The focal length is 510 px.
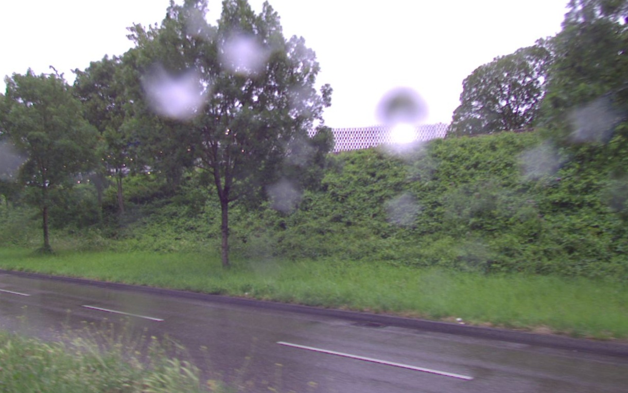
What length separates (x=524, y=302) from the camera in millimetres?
11471

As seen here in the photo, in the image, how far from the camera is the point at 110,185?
38.5 meters

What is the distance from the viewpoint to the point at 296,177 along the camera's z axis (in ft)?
54.9

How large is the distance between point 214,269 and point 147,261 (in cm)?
512

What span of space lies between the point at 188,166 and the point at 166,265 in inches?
219

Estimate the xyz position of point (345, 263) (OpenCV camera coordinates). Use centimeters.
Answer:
(106, 222, 1759)

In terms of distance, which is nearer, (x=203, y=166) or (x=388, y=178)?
(x=203, y=166)

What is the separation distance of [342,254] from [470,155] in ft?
29.2

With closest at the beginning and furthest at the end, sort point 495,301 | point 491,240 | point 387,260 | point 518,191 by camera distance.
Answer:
point 495,301, point 387,260, point 491,240, point 518,191

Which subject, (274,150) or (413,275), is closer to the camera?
(413,275)

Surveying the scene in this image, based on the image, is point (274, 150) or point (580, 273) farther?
point (274, 150)

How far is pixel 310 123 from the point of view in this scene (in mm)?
17507

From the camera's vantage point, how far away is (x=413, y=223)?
823 inches

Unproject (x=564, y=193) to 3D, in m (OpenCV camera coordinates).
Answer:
(8.48, -0.07, 18.30)

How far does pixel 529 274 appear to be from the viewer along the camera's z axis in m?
14.7

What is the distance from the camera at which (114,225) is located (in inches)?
1402

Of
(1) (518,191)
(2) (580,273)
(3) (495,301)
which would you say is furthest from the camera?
(1) (518,191)

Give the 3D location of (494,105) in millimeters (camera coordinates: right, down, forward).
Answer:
(15280, -7520, 45738)

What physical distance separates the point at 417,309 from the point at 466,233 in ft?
30.0

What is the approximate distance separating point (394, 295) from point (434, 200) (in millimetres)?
10963

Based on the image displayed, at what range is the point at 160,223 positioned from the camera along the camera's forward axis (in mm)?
32287

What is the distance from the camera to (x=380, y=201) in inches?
933

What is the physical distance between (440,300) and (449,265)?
5.34 m
